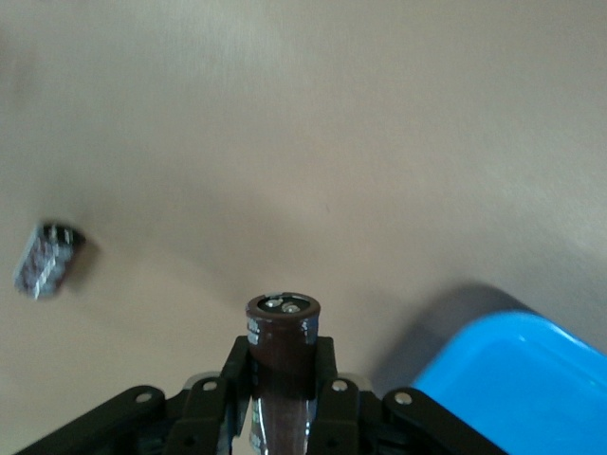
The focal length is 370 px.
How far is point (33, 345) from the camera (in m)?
0.292
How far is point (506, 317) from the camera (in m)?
0.201
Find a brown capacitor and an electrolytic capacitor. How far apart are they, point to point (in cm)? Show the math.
Brown capacitor: pixel (283, 318), depth: about 13.2 cm
Electrolytic capacitor: pixel (53, 246), depth: about 23.4 cm
Gap in the image plane: about 15.6 cm
Depth gap = 23.4 - 13.2 = 10.2 cm
Distance = sqrt(gap in the image plane^2 + depth gap^2) = sqrt(15.6^2 + 10.2^2) = 18.6 cm
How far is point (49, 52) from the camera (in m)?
0.230
